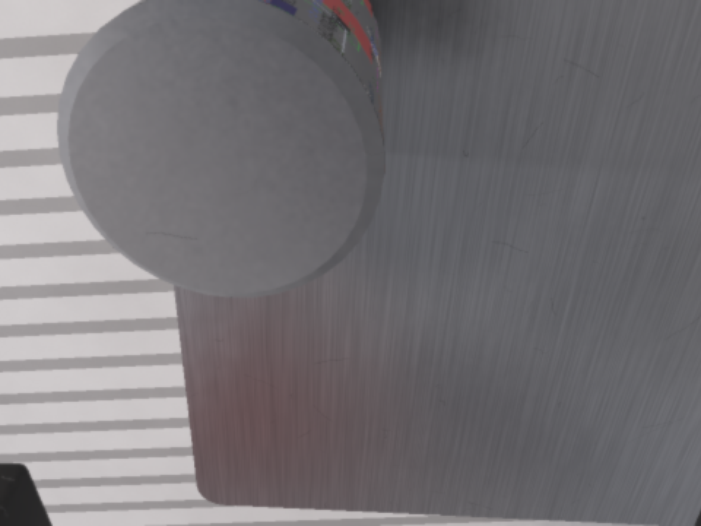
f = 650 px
<question>Which object, the can near <228, 139> or pixel <694, 278>, has more distance to the camera?</question>
<answer>Pixel <694, 278> is further away.</answer>
<question>Checking: how far is pixel <230, 54> from my camera right now?</question>
<answer>Estimated at 0.133 m.</answer>
<question>What's the camera's distance to pixel <415, 27>?</question>
<answer>It's about 0.235 m away.</answer>
<question>ok so pixel <349, 367> and pixel <589, 225>, which one is further away from the camera in this shot</question>
<answer>Pixel <349, 367> sits farther back.</answer>
<question>distance from camera to pixel <346, 98>?</question>
<answer>It's 0.137 m away.</answer>
<question>Estimate the distance from the camera to pixel <168, 69>.</question>
<answer>About 0.135 m from the camera.</answer>
<question>Please estimate how far pixel <349, 367> lies from the can near <228, 139>.</question>
<answer>They're about 0.195 m apart.</answer>
